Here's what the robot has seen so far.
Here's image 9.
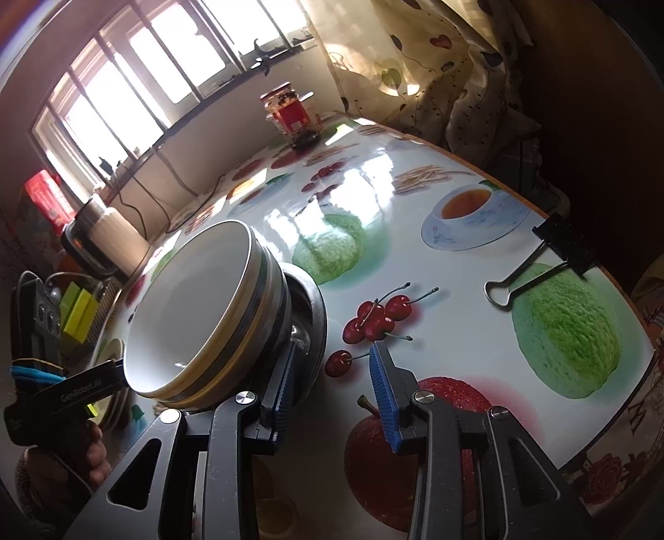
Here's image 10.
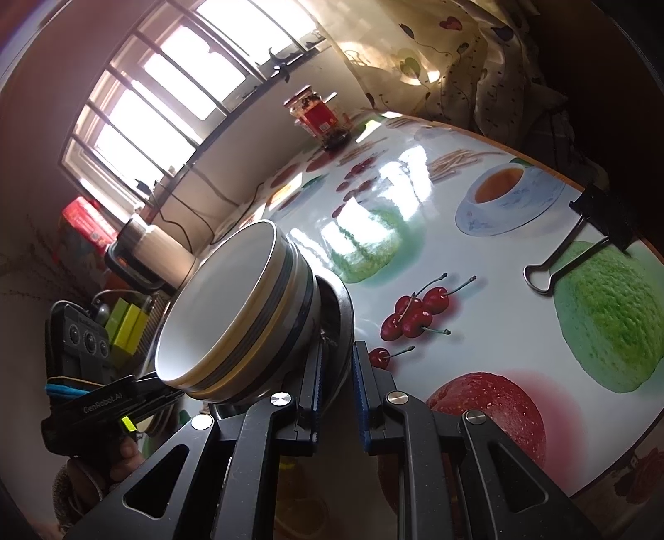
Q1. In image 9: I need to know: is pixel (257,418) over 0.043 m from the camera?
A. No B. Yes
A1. B

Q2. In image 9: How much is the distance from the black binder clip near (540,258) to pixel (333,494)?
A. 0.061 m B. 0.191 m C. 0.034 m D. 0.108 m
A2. B

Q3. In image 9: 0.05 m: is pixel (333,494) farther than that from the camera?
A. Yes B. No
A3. A

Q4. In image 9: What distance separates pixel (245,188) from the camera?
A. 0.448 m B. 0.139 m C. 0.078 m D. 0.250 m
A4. A

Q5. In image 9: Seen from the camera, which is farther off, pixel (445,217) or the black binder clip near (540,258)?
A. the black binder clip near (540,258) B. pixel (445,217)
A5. B

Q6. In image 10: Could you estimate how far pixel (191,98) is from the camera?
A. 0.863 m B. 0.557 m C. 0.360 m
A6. B

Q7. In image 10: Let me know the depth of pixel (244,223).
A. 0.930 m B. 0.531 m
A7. B

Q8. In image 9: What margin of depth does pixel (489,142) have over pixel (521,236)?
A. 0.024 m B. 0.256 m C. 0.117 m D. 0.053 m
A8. B

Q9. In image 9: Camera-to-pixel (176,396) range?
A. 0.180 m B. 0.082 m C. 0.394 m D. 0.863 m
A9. B

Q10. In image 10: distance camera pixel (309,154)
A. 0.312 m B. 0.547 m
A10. B

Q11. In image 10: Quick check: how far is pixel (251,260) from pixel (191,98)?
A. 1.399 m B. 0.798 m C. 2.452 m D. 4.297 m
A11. B

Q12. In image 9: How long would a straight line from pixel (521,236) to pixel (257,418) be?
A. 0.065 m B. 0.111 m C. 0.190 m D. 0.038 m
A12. C

